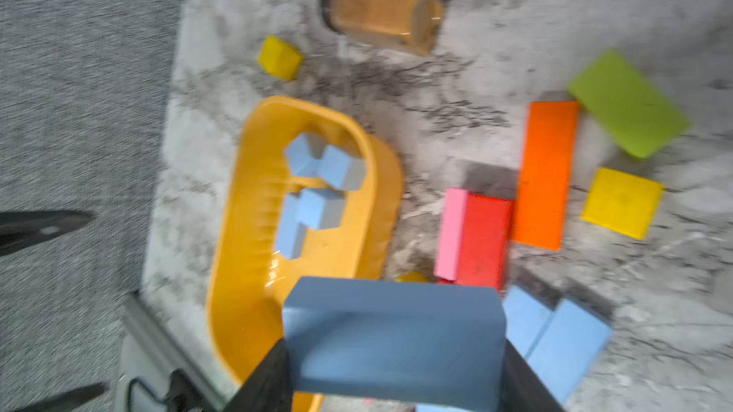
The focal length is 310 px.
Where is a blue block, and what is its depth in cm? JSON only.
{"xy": [409, 343], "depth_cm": 8.6}
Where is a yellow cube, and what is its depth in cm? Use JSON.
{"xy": [622, 196], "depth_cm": 16.7}
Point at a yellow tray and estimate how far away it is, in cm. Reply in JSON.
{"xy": [253, 281], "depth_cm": 34.3}
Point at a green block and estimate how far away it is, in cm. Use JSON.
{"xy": [641, 119], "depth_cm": 17.6}
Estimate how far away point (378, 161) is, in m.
0.22
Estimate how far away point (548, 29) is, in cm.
21.9
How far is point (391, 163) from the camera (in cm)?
24.3
